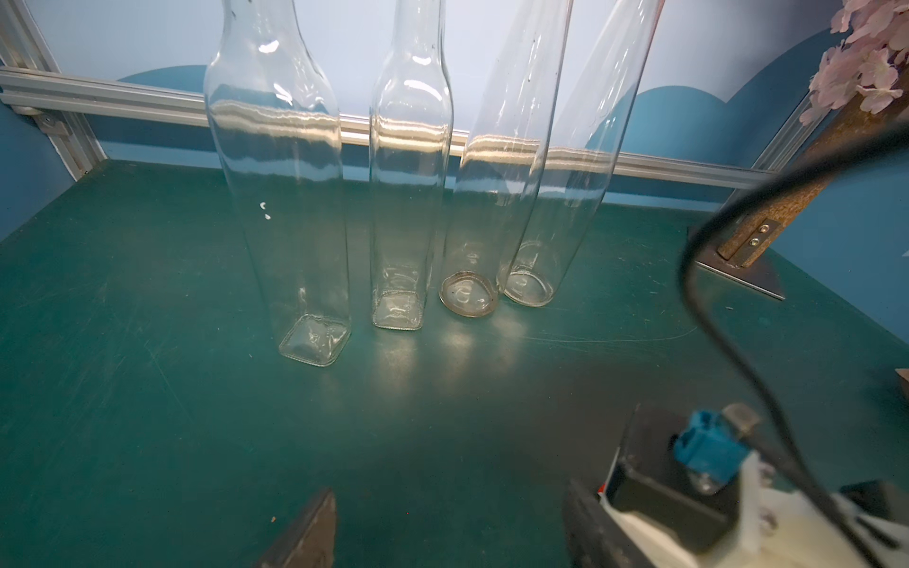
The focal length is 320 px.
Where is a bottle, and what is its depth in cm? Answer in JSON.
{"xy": [270, 97], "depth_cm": 15.0}
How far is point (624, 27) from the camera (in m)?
0.23
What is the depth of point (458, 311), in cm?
34.1
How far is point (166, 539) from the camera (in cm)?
18.1
